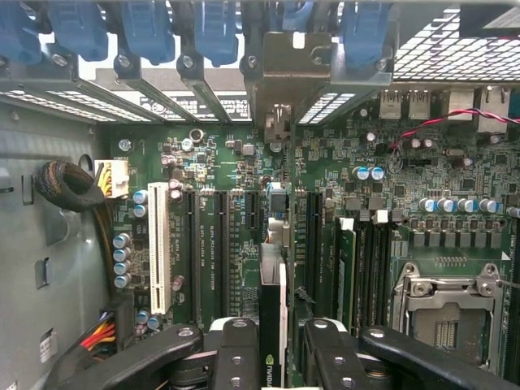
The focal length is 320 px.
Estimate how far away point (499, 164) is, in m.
0.212
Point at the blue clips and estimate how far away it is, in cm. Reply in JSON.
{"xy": [145, 28], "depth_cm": 8.6}
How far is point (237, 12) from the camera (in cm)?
9.2
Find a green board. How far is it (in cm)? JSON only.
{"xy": [202, 162], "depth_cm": 21.3}
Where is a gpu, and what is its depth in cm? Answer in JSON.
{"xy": [274, 297], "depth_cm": 12.4}
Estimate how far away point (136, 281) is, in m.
0.219
